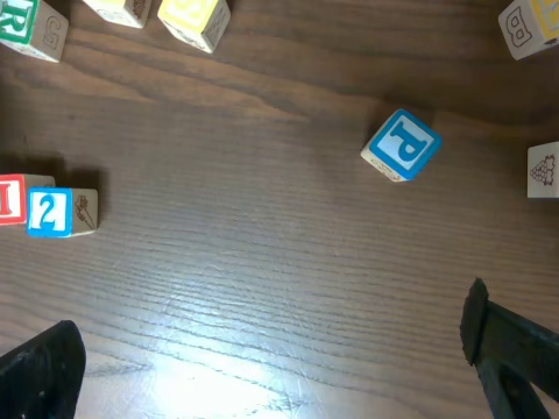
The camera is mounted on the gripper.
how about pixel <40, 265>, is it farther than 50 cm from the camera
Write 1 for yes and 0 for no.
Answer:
0
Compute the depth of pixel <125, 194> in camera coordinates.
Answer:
About 25.3 cm
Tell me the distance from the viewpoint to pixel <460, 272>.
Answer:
About 24.0 cm
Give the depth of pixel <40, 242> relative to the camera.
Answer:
About 25.8 cm
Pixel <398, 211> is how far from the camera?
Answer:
About 24.2 cm
